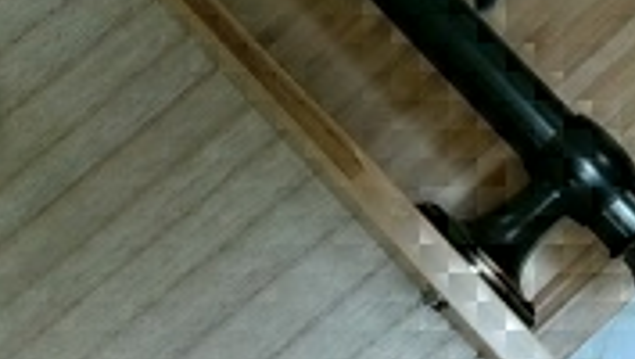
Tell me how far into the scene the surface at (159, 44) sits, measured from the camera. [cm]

43.0 cm

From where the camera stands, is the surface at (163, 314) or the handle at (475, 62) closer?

the handle at (475, 62)

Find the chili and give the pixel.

No chili in view, so I can't say.

